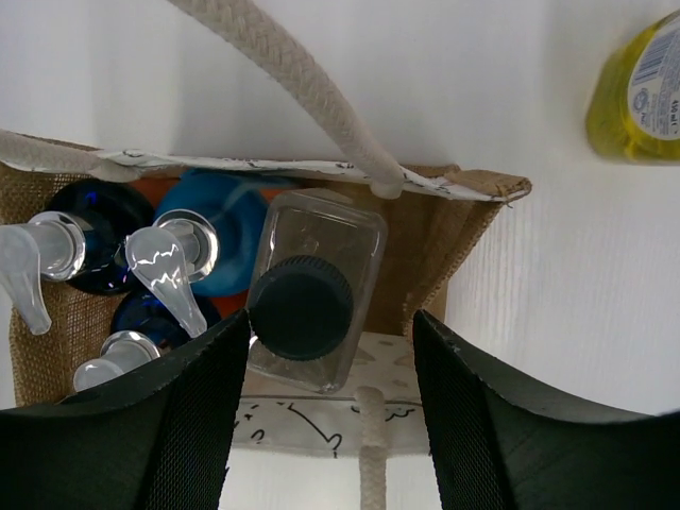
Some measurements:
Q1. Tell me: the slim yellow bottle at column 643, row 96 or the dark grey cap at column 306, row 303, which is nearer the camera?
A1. the dark grey cap

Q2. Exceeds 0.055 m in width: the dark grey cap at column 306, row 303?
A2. no

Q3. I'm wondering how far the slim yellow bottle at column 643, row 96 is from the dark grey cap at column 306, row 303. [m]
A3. 0.226 m

